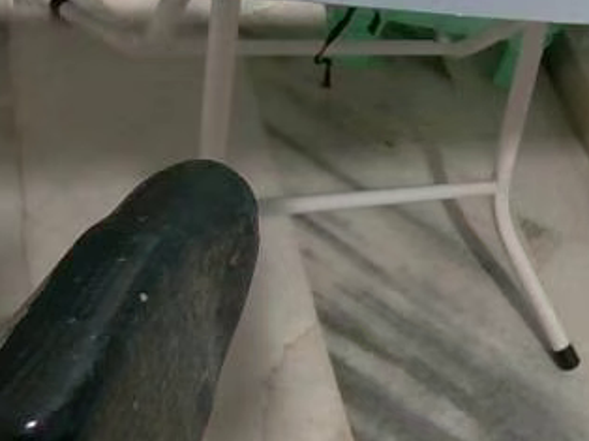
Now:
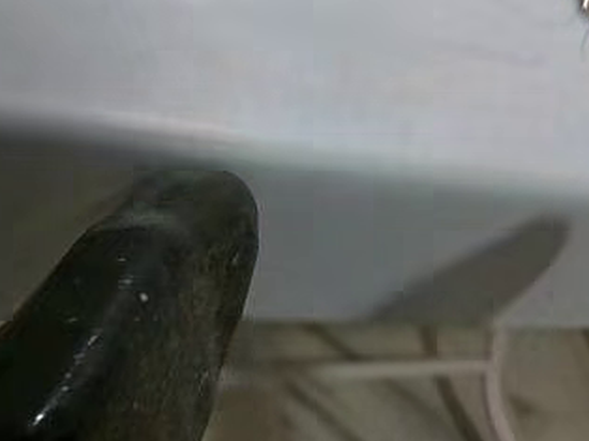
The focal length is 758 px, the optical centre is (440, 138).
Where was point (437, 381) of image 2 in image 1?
[447, 205]
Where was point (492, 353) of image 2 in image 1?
[499, 175]
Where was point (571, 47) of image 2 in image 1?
out of view
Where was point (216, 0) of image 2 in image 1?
out of view
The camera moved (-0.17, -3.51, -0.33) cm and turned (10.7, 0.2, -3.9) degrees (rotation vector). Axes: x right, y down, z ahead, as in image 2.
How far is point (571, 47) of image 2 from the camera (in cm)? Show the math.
In image 1: out of view, so can't triangulate
Estimated depth: about 17.5 cm
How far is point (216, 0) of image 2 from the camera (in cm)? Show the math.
In image 1: out of view, so can't triangulate
Estimated depth: about 13.0 cm
